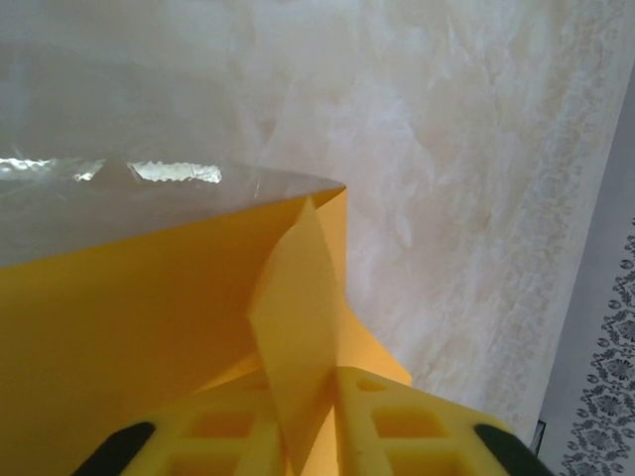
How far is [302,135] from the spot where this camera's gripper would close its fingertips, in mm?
61

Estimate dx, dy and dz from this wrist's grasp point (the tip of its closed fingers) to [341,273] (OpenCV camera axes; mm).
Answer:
(9, -24, 32)

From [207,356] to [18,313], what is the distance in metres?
0.041

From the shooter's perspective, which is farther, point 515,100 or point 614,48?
point 614,48

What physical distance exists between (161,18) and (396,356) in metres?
0.149

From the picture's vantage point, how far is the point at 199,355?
9.1cm

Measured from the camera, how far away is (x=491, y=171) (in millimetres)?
200

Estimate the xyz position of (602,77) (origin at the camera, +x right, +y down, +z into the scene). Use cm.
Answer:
(26.0, -14.6, 34.4)

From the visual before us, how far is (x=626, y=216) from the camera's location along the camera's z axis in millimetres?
519

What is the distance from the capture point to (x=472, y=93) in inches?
6.44

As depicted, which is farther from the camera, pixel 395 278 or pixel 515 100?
pixel 515 100

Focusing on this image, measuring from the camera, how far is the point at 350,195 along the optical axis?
0.119m

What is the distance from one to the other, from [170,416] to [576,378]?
69.2cm

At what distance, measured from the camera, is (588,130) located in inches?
13.87

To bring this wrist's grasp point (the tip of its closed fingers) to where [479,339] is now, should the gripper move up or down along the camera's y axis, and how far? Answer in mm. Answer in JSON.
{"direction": "down", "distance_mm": 30}

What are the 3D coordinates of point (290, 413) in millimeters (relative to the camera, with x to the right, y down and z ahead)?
(-4, 33, 75)

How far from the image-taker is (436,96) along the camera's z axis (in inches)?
5.60

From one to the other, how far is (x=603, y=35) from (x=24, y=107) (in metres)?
0.399

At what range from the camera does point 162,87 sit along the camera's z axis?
0.071 metres

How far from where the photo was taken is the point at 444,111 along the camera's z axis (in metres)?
0.149

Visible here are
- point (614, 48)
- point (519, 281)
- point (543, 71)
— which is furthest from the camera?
point (614, 48)

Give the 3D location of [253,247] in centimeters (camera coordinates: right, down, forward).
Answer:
(-1.4, 0.1, 9.5)

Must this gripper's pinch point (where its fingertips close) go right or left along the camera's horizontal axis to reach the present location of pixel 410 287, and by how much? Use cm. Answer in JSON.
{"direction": "right", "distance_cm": 4.0}

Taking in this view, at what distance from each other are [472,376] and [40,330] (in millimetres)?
262

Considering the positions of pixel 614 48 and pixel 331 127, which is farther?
pixel 614 48

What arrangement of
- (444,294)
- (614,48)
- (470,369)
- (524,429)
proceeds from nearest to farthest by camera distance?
(444,294) → (470,369) → (614,48) → (524,429)

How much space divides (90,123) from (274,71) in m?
0.042
